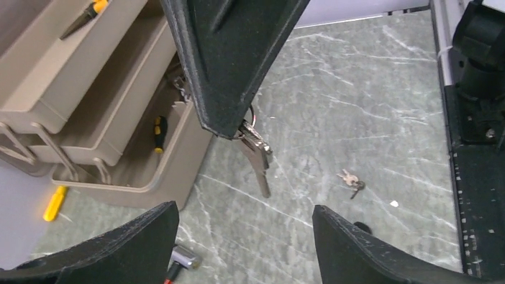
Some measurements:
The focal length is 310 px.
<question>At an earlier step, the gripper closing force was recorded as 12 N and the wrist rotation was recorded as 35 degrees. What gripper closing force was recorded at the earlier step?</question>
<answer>The recorded gripper closing force was 12 N.</answer>
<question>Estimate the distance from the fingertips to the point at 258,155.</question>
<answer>3.6 cm</answer>
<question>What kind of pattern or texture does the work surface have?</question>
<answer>Mottled, with grey speckles and streaks</answer>
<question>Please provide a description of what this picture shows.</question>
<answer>Black gripper parts extend over a mottled grey surface, with an open beige toolbox holding tools on the left and several small items scattered about.</answer>
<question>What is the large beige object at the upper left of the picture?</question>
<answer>An open, tiered toolbox</answer>
